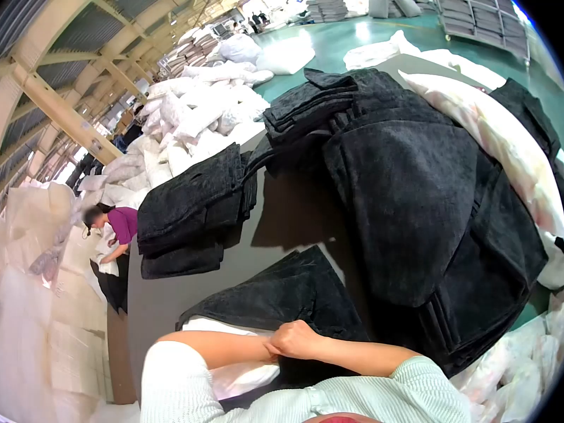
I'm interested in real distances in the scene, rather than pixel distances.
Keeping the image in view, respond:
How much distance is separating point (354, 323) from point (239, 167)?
0.721m

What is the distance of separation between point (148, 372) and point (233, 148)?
3.105 ft

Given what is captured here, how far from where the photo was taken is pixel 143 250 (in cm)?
94.9

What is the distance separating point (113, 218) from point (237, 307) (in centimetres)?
179.9

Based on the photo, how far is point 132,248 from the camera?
3.838ft

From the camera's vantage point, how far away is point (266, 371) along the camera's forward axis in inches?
14.79

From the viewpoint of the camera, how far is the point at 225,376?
14.01 inches

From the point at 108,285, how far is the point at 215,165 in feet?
5.513

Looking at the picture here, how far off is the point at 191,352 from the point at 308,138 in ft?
1.685

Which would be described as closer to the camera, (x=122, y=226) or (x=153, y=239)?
(x=153, y=239)

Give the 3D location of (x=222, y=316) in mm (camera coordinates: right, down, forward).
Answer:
(-141, 254, 466)

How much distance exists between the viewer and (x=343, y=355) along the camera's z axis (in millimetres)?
317

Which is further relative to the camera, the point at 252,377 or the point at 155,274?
the point at 155,274

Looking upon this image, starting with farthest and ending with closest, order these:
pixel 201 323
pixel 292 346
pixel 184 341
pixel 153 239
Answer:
pixel 153 239
pixel 201 323
pixel 292 346
pixel 184 341

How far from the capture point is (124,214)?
167.5 centimetres

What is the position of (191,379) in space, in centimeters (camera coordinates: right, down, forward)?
(-11.0, 21.3, 19.5)

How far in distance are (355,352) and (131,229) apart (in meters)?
2.117

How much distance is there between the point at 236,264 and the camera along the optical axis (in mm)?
788

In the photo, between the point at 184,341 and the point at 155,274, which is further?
the point at 155,274

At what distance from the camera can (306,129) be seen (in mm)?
500

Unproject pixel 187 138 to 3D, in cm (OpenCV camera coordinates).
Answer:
(-115.4, -92.2, 242.0)

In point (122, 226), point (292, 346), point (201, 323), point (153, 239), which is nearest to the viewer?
point (292, 346)

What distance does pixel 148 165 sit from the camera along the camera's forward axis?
9.694 ft
